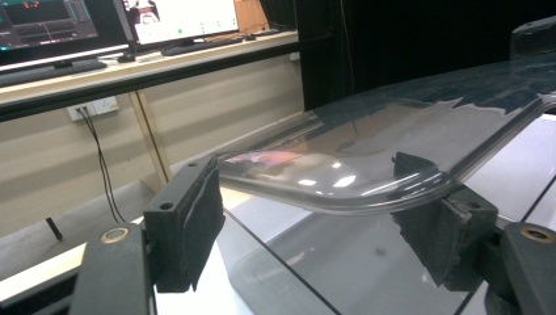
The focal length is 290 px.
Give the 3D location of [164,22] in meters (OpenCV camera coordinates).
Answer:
(-0.600, -0.709, 1.489)

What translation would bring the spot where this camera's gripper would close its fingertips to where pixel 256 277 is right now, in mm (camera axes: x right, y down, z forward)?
(-22, 62, 51)

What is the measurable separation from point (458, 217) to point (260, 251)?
0.304 ft

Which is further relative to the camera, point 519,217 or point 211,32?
point 211,32

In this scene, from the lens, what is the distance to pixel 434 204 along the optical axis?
79 millimetres

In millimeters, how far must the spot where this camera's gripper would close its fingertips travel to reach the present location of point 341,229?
182

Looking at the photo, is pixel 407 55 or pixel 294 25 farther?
pixel 294 25

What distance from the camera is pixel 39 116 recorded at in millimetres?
1028

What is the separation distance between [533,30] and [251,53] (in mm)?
981

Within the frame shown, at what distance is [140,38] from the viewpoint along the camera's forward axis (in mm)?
1455

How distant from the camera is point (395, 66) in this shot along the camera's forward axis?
1.37 m

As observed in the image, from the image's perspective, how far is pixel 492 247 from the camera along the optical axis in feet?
0.22

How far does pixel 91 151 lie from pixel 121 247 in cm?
132.4

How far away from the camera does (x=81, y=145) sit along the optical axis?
1.14m

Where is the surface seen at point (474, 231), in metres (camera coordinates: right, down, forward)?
(0.048, 0.018, 0.070)

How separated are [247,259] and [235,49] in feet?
4.68

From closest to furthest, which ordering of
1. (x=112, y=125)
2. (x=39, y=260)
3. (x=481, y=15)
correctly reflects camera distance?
(x=481, y=15)
(x=112, y=125)
(x=39, y=260)

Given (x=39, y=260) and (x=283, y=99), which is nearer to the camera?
(x=39, y=260)

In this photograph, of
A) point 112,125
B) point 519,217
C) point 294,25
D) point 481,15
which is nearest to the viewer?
point 519,217

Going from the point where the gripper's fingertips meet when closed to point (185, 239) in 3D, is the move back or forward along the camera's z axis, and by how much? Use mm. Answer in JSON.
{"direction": "back", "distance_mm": 40}

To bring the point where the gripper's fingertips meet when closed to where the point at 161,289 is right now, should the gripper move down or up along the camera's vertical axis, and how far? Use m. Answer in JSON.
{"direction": "down", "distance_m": 0.027}

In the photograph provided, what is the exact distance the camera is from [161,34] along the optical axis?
150.3cm

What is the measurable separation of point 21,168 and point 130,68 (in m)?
0.55

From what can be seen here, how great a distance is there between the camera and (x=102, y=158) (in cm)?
119.2

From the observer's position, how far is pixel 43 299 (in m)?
0.06

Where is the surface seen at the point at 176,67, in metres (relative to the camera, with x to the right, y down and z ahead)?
(-0.343, -0.302, 0.952)

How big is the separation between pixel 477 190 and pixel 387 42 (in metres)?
1.23
